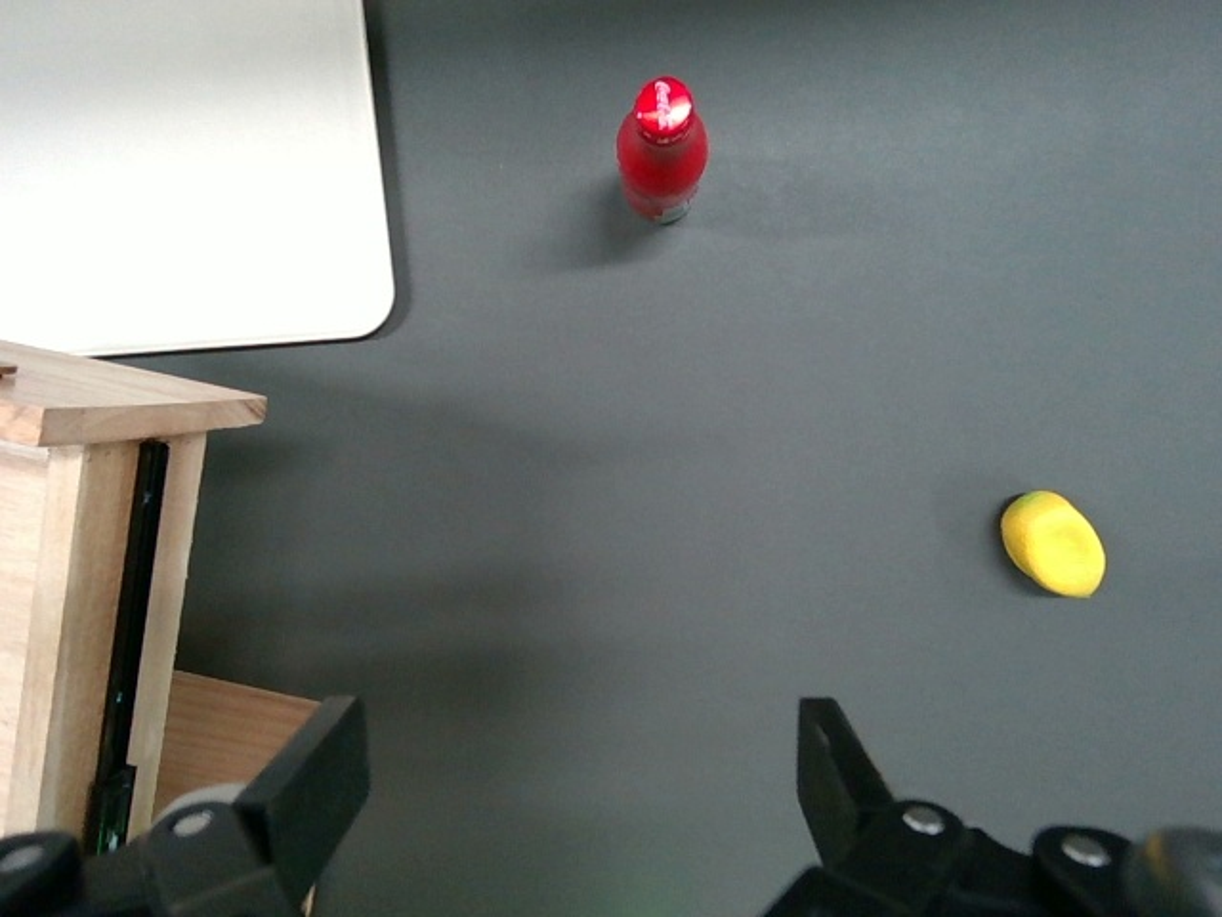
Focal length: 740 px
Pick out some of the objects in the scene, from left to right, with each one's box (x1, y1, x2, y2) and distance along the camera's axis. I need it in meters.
- white board: [0, 0, 393, 355]; 0.525 m
- wooden cabinet: [0, 342, 265, 835]; 0.273 m
- red bottle: [617, 76, 708, 224]; 0.359 m
- yellow lemon: [1001, 491, 1106, 598]; 0.517 m

